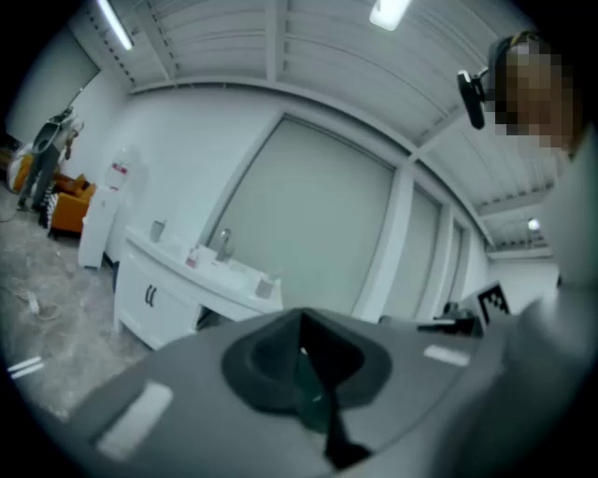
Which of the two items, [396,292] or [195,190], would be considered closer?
[195,190]

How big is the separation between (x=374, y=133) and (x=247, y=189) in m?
1.635

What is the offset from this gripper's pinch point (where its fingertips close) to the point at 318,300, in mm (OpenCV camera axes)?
(160, 534, 1165)

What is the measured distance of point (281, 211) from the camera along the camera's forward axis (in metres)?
1.297

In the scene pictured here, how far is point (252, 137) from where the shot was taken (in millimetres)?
1161

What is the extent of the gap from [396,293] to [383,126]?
1.937m

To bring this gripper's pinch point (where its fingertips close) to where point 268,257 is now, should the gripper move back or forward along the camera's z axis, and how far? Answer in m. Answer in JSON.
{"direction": "forward", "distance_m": 1.132}

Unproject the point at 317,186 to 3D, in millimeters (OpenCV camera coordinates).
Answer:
(170, -541, 1376)

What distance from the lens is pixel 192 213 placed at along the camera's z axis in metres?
1.023

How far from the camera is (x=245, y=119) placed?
1.175 meters

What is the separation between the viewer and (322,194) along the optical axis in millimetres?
1377

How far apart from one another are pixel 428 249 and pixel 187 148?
10.312ft

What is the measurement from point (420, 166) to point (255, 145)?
206.6 centimetres

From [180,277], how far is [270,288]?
47.1 centimetres

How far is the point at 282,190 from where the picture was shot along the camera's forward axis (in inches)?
51.89

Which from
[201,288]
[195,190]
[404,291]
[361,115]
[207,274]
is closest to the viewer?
[201,288]

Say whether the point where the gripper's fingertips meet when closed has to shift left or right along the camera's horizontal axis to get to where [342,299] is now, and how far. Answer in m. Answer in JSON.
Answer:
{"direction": "right", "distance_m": 0.411}

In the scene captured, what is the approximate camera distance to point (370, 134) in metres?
1.351

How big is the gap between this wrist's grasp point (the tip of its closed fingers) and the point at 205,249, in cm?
118.1

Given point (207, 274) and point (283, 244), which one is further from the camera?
point (283, 244)

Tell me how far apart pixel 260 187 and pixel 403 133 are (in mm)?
1811

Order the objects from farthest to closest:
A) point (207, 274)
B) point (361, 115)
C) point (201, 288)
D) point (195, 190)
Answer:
point (361, 115)
point (195, 190)
point (207, 274)
point (201, 288)

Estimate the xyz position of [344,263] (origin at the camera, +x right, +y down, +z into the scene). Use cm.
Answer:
(43.4, 24.6, 134.7)

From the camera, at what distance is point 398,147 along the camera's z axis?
4.578 ft

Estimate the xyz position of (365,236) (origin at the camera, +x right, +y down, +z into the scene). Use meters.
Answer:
(0.692, -0.025, 1.411)

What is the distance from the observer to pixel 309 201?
1349 mm

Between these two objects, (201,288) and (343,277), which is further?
(343,277)
